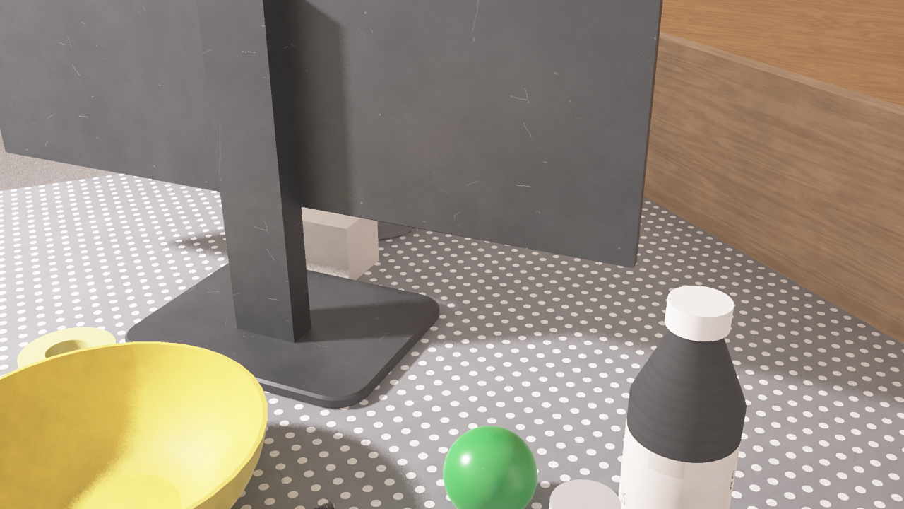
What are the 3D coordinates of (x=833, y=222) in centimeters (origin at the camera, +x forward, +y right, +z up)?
(76.0, 32.7, 2.8)

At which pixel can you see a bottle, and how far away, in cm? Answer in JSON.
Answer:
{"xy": [685, 411], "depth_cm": 41.3}

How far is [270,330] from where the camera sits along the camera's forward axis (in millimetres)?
706

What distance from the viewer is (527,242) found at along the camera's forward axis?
60.8 cm

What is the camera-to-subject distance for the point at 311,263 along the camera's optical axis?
2.683 ft

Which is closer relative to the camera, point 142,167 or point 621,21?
point 621,21

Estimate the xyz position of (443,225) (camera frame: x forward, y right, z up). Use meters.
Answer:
(0.630, -0.006, 0.021)

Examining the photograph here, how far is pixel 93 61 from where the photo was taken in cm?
70.4

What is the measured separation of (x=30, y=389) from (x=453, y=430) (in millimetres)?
278

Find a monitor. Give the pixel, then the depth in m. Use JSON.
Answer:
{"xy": [343, 139], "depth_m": 0.636}

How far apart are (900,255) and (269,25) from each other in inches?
20.27

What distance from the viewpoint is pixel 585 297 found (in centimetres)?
78.8

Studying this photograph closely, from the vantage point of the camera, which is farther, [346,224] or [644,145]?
[346,224]

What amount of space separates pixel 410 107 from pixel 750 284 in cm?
38.7

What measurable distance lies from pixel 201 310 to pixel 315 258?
11.6 cm

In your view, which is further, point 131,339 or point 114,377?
point 131,339

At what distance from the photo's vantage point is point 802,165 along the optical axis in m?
0.779

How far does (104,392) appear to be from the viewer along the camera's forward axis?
59.1 centimetres

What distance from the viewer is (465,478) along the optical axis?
1.668 feet
